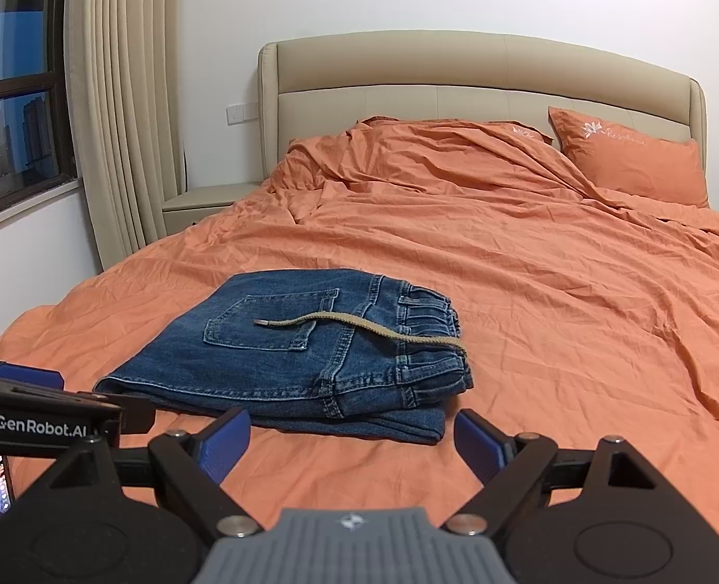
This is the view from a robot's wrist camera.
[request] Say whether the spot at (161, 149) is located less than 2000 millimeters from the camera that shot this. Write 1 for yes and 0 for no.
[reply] 1
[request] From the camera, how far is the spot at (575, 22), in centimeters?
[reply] From the lens, the spot at (575, 22) is about 112.2 centimeters away.
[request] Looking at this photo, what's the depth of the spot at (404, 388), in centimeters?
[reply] The estimated depth of the spot at (404, 388) from the camera is 28.3 centimeters.
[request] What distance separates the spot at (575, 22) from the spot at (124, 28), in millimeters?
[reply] A straight line from the spot at (575, 22) to the spot at (124, 28) would be 1774 millimeters long.
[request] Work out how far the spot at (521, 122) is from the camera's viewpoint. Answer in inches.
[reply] Along the camera's viewing axis, the spot at (521, 122) is 50.1 inches out.
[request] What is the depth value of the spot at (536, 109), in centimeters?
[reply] The distance from the camera to the spot at (536, 109) is 126.2 centimeters.
